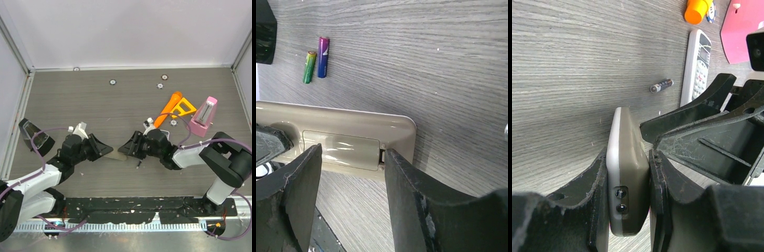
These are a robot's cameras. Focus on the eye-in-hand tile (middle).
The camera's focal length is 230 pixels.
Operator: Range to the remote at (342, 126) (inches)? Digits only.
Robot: 6.0
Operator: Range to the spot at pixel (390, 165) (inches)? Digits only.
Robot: 4.8
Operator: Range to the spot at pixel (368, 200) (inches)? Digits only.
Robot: 8.8
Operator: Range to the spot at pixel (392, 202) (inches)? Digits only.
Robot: 4.5
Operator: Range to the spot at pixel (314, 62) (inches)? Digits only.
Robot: 10.6
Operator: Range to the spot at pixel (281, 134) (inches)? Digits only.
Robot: 6.0
